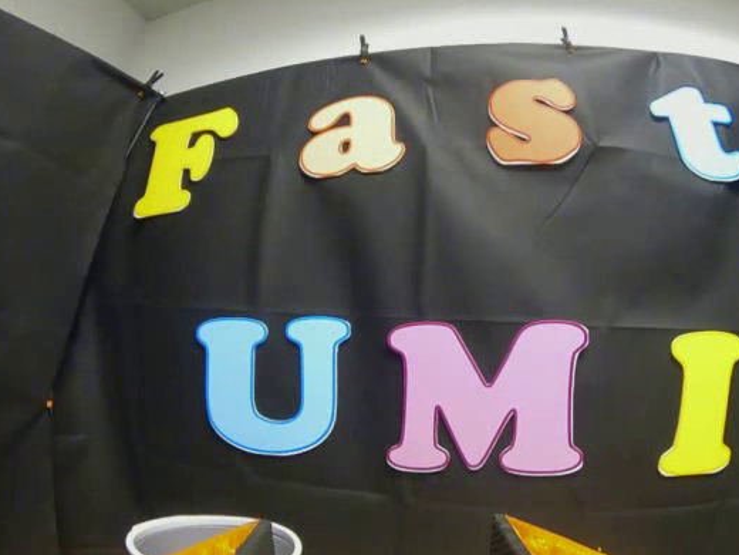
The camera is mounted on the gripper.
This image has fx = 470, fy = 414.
Input: the spot at column 404, row 50 further from lens than the spot at column 328, row 552
a. Yes
b. No
Output: a. Yes
Input: i need the depth for the spot at column 213, row 470
a. 536 millimetres
b. 967 millimetres
c. 164 millimetres
d. 297 millimetres
Output: b. 967 millimetres
Input: Depth order question: does the spot at column 381, row 508 come after the spot at column 363, row 251 going away from the camera?
a. No
b. Yes
Output: a. No
Input: Estimate depth: the spot at column 314, row 211.
a. 1066 millimetres
b. 2124 millimetres
Output: a. 1066 millimetres
Input: How far are the spot at column 520, row 172 and the spot at column 213, row 470 from each other?
a. 545 millimetres
b. 1061 millimetres
c. 2066 millimetres
d. 4023 millimetres
Output: b. 1061 millimetres
Input: What's the 3D distance the spot at column 314, row 211 to the spot at column 404, row 50?
a. 594 millimetres
b. 383 millimetres
Output: a. 594 millimetres
Input: Camera-to-spot at column 520, row 172 range?
a. 500 millimetres
b. 936 millimetres
Output: b. 936 millimetres
